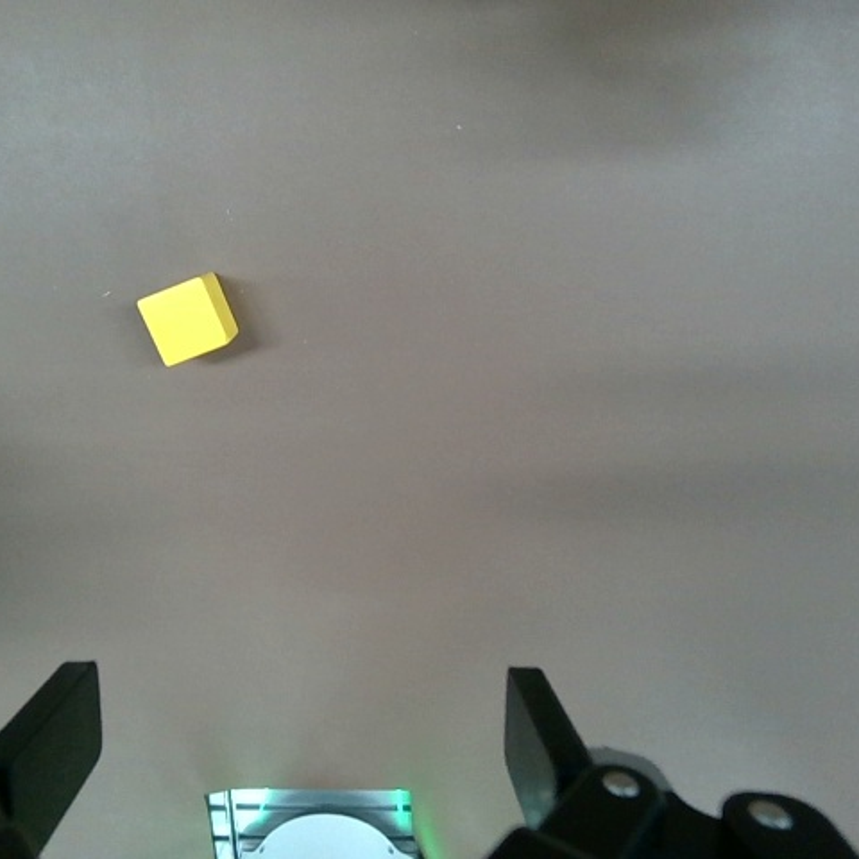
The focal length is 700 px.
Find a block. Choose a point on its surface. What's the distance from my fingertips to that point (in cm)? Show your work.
Where the fingertips would meet: pixel (309, 684), depth ≈ 16.4 cm
Block: pixel (190, 321), depth ≈ 47.7 cm
Forward = object depth − fingertip depth = 47.7 − 16.4 = 31.3 cm
Right of the fingertips ≈ -10.3 cm
Down from the fingertips ≈ -13.6 cm
Distance = √(forward² + right² + down²) = √(31.3² + (-10.3)² + (-13.6)²) = 35.6 cm
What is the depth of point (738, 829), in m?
0.09
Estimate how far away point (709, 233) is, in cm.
49.5
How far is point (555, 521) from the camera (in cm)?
56.8
